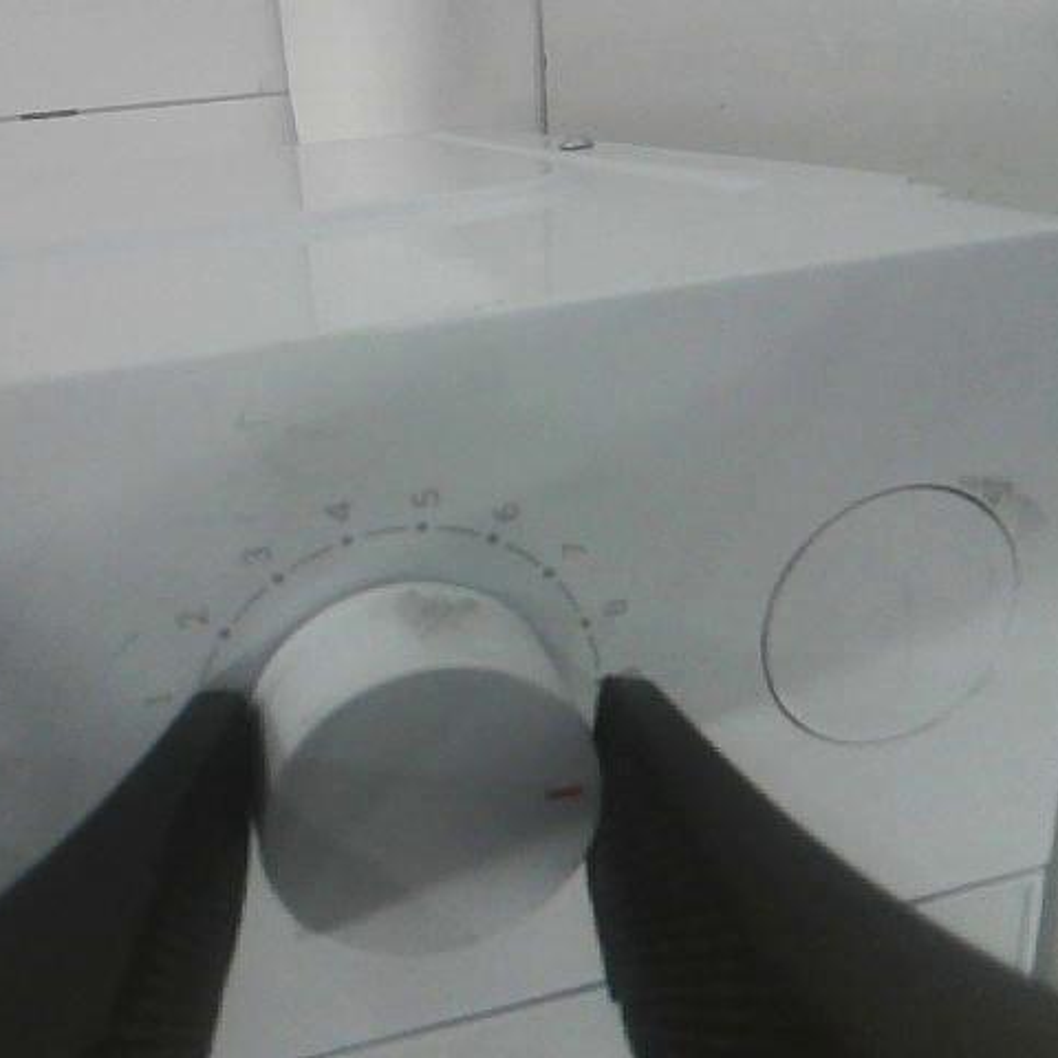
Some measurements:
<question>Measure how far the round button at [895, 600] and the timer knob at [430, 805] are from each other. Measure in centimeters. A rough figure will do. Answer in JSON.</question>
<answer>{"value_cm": 7}</answer>
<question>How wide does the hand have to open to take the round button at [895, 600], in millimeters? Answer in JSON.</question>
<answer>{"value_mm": 34}</answer>
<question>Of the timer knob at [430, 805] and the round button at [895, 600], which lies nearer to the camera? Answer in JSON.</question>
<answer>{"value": "timer knob"}</answer>
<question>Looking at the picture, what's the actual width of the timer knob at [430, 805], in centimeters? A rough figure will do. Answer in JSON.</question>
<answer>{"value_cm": 3}</answer>
